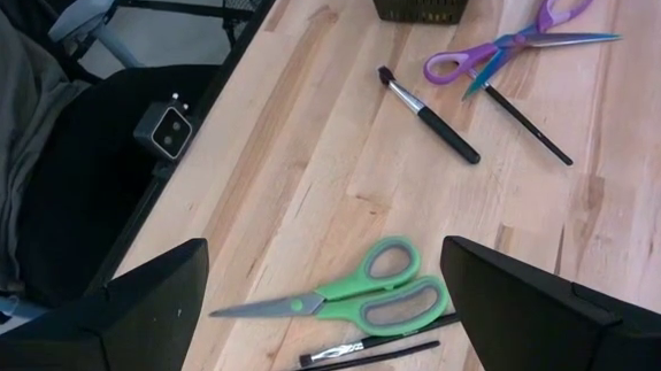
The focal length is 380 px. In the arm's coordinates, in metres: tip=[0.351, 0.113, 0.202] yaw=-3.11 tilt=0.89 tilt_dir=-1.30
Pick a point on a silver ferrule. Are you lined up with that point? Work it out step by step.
Silver ferrule: at (407, 98)
Where the gripper would land if it went straight down: (390, 342)
Error right in the image ≈ 0.043 m
Error up in the image ≈ 0.221 m
Image right, in the arm's axes = (cos(yaw), sin(yaw)) = (cos(-3.11), sin(-3.11)) = (-1.000, -0.032)
Image up, in the arm's axes = (-sin(yaw), cos(yaw)) = (0.032, -1.000)
Move = error right × image right + error up × image up = 0.043 × (-1.000, -0.032) + 0.221 × (0.032, -1.000) = (-0.036, -0.222) m
New position = tip + move = (0.351, 0.113) + (-0.036, -0.222) = (0.315, -0.109) m
Distance to move = √((-0.036)² + (-0.222)²) = 0.225 m
Lined up (within 0.02 m)? 0.225 ≥ 0.02, so no
